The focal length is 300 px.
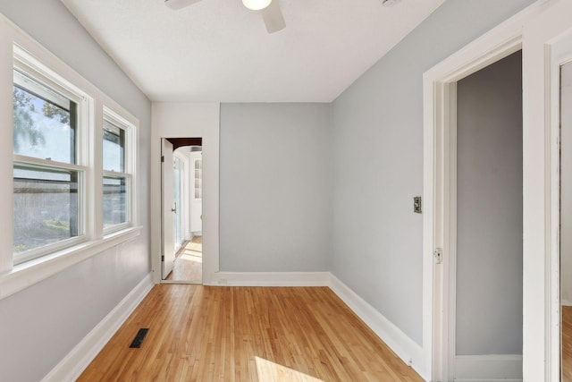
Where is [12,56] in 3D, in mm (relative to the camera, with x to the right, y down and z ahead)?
(-1319, -646, 1422)

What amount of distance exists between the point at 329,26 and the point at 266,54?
25.6 inches

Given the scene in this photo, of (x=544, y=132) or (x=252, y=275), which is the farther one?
(x=252, y=275)

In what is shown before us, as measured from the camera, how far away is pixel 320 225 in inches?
160

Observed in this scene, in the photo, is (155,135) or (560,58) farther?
(155,135)

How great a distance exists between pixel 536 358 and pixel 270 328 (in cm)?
201

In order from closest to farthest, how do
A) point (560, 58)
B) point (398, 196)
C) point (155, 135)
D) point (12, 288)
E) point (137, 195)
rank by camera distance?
point (560, 58)
point (12, 288)
point (398, 196)
point (137, 195)
point (155, 135)

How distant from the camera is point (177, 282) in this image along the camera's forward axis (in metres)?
4.04

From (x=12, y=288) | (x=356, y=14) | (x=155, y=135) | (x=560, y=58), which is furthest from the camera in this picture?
(x=155, y=135)

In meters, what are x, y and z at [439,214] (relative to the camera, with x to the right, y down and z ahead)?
(1.00, 0.15, 1.92)

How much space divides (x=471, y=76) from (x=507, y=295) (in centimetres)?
151

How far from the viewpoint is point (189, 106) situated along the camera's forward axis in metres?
4.02

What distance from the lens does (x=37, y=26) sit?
5.43ft

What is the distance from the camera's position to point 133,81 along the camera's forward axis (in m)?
3.21

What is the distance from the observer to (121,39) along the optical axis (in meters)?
2.30

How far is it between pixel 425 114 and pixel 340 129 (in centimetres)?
174

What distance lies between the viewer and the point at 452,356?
1952 millimetres

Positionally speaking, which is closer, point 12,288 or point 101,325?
point 12,288

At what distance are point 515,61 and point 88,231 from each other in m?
3.35

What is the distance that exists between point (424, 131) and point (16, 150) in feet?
7.98

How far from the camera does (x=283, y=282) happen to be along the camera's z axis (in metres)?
4.01

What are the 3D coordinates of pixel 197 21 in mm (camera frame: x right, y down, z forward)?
(-614, -1179, 2061)

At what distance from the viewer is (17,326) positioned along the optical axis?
1.49 metres
